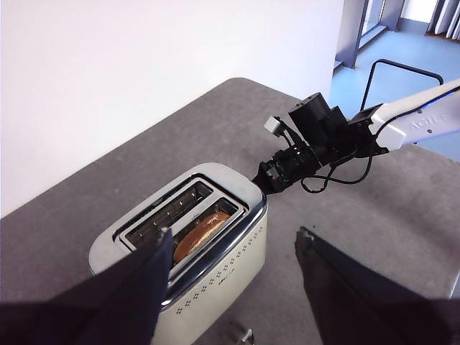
I need to line up with the toaster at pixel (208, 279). How far sideways? A rough figure will do. Answer: Left by 4 cm.
how much left or right till im lined up with the bread
A rough figure will do. Answer: Left by 4 cm.
In the wrist image, what vertical offset does the toaster have from the end effector's pointing axis? A rough figure will do. Answer: Down by 21 cm.
